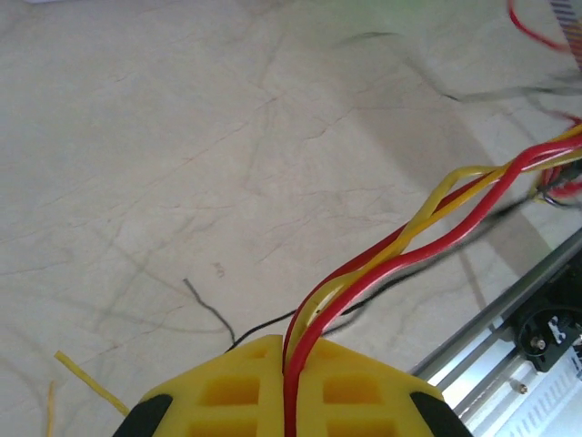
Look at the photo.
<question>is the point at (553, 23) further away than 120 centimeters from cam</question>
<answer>no</answer>
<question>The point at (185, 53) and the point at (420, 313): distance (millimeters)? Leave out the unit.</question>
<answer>317</answer>
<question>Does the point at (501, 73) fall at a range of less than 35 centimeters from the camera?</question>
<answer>no</answer>
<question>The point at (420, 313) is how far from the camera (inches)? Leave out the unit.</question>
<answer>13.5</answer>
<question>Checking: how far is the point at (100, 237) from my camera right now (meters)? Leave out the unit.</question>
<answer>0.253</answer>
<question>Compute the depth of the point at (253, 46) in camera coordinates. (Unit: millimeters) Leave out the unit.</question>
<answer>321</answer>
